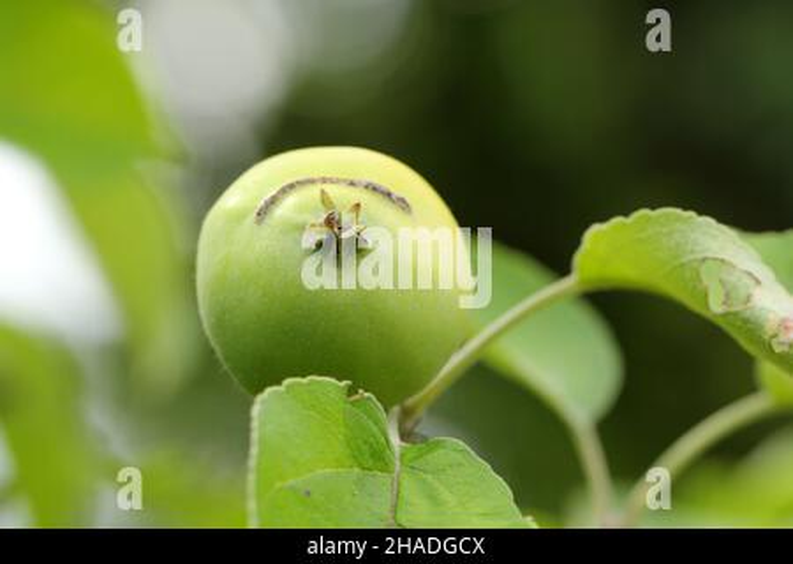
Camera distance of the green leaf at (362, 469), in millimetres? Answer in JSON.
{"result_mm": 277}
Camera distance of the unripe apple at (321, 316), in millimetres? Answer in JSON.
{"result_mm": 281}
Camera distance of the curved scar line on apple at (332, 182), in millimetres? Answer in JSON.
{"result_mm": 291}
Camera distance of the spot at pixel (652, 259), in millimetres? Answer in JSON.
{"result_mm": 305}
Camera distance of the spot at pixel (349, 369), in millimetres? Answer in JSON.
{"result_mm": 287}
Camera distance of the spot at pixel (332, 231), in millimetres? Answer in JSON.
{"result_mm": 283}
